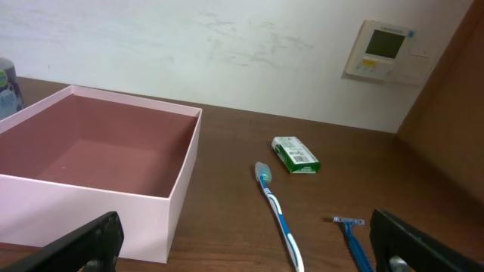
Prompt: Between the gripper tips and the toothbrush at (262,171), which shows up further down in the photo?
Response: the gripper tips

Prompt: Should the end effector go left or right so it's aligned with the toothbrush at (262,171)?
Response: right

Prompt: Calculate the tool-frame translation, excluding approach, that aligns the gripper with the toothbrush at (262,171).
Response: right 1.4 inches, down 5.8 inches

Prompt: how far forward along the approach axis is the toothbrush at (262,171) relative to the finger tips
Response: about 10.4 inches

